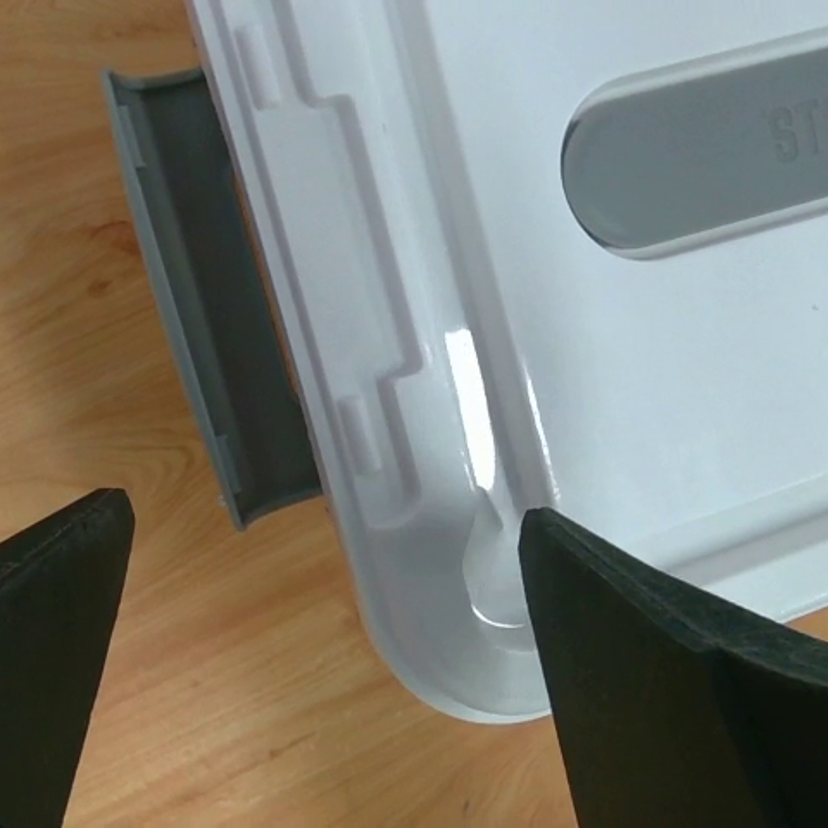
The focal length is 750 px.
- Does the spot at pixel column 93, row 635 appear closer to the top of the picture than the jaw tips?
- No.
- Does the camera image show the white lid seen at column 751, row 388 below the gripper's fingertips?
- No.
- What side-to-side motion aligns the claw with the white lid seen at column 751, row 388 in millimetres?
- 92 millimetres to the right or so.
